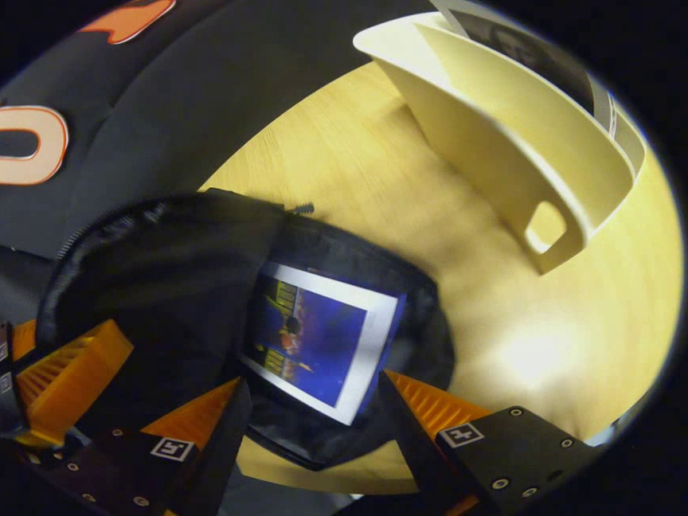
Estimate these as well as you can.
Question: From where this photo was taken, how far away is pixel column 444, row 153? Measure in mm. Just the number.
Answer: 253

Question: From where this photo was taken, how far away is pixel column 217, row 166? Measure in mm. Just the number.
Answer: 493

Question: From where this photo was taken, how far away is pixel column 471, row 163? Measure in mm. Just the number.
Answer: 204

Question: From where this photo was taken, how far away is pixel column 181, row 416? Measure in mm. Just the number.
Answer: 75

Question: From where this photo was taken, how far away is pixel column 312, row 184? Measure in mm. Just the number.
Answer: 359

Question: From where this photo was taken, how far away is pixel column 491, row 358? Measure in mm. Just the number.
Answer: 215

